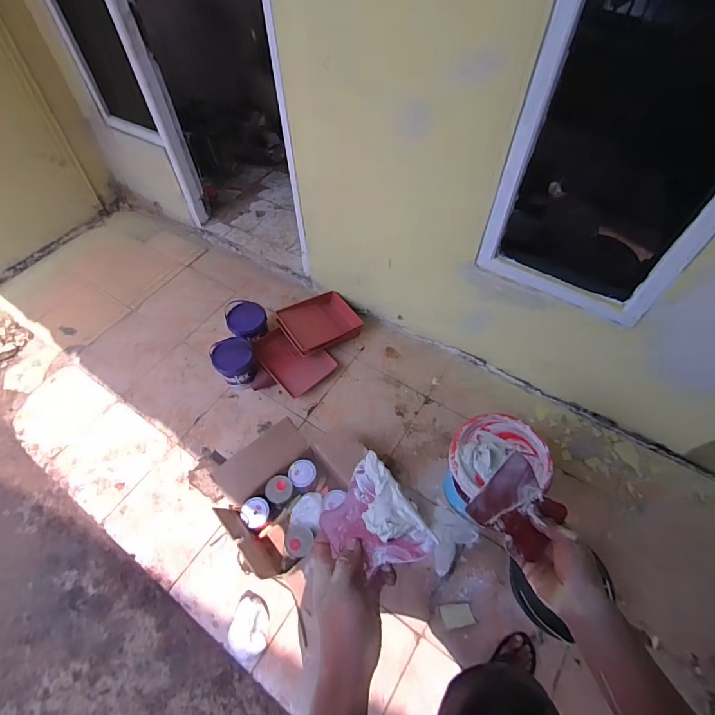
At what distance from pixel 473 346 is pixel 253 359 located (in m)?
1.006

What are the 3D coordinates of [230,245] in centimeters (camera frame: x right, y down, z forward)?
(-74.6, -65.7, 229.9)

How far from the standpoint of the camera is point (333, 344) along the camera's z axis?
193.7 cm

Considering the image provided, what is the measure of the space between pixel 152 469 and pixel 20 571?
567 mm

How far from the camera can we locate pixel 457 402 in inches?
69.94

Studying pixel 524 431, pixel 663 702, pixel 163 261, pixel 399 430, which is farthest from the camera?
pixel 163 261

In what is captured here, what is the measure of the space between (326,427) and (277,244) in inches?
44.03

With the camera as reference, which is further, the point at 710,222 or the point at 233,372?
the point at 233,372

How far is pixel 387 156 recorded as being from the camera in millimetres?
1439

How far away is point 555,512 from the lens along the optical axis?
583mm

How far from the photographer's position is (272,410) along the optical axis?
1761mm

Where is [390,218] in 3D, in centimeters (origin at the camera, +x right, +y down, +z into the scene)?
(13.3, -56.4, 160.7)

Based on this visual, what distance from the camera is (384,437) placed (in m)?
1.689

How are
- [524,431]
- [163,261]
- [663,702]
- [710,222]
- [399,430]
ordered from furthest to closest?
[163,261]
[399,430]
[524,431]
[710,222]
[663,702]

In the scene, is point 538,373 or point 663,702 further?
point 538,373

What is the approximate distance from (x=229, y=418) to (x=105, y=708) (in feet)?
3.360

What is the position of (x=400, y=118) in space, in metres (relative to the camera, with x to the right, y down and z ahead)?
(0.142, -0.797, 1.322)

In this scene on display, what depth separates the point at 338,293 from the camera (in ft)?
6.645

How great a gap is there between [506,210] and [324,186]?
75.5 centimetres

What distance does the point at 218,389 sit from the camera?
1828 mm

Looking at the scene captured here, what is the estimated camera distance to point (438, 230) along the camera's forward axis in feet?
4.950

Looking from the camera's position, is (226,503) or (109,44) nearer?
(226,503)

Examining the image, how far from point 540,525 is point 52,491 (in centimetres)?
187.9
